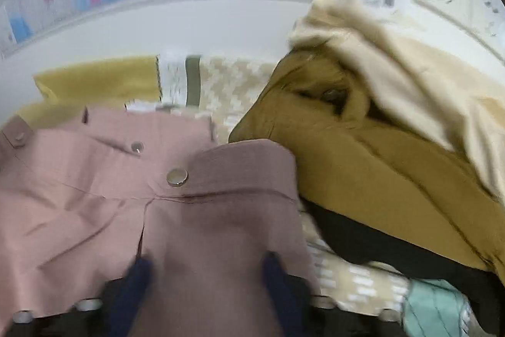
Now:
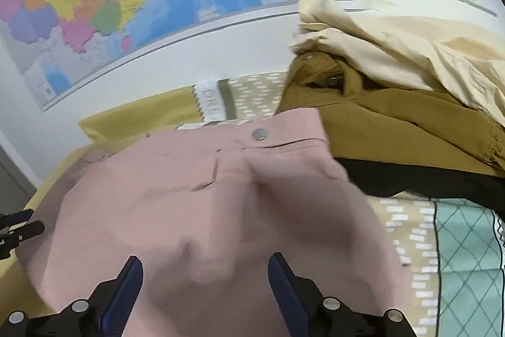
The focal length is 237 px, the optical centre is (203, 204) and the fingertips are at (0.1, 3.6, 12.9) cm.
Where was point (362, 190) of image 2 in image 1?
[331, 250]
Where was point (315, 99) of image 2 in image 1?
[301, 115]
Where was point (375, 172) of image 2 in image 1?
[355, 234]
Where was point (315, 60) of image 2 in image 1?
[316, 65]
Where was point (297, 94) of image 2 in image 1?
[279, 100]
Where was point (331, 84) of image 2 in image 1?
[328, 98]
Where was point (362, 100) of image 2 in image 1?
[362, 133]
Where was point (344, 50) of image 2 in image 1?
[360, 64]
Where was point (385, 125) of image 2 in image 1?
[384, 178]
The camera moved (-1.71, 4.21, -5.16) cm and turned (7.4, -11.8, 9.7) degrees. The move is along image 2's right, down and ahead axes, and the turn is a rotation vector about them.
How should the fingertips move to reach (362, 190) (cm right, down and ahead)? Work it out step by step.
Match in image 1: (331, 250)
Lens distortion: large, but it mostly cancels out here
With the camera's turn undone = (331, 250) rotated by (-7.4, 11.8, -9.7) degrees = (419, 261)
Shift in y = 261 - 190 = 71 px
Pixels from centre = 261 - 204 = 57 px
Depth = (focal length * move down - pixels from centre * move ahead) / shift = (237 * 4.21 - 57 * (-5.16)) / 71 = (997.77 - (-294.12)) / 71 = 1291.89 / 71 = 18.2 cm
Right of the camera ≈ 14.6 cm
Down from the camera ≈ -1.3 cm
From the fingertips = (right, down, depth) - fingertips = (14.6, -1.3, 18.2) - (0.1, 3.6, 12.9) = (14.5, -4.9, 5.3) cm
Between the fingers? no
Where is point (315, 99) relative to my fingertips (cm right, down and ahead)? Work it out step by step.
Match in image 1: (301, 115)
Lens distortion: too large to triangulate
Depth by eye ≈ 19.2 cm
Right of the camera ≈ 10.8 cm
Down from the camera ≈ -10.0 cm
From the fingertips = (right, down, depth) - fingertips = (10.8, -10.0, 19.2) - (0.1, 3.6, 12.9) = (10.7, -13.6, 6.3) cm
Between the fingers? no
